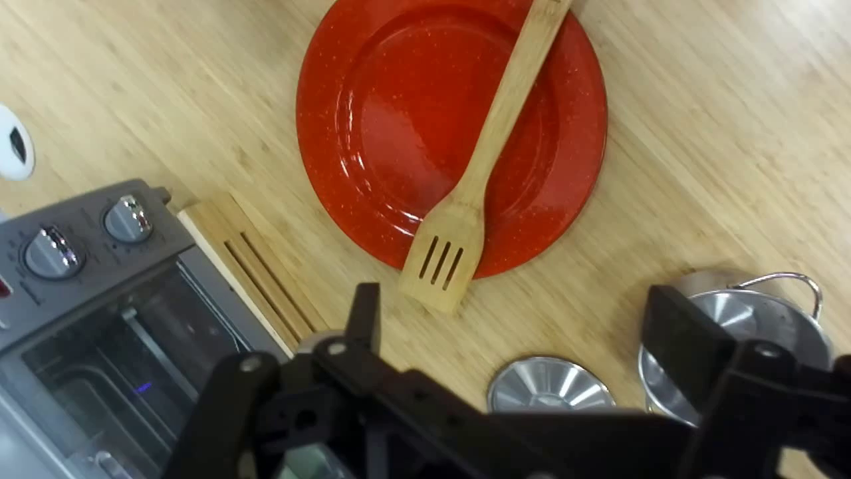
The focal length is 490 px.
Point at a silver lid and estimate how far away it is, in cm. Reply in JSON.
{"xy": [542, 384], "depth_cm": 46.2}
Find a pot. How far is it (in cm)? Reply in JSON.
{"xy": [742, 303], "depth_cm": 33.6}
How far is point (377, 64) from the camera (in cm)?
41.1
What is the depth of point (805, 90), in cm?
32.5
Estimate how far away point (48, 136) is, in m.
0.570
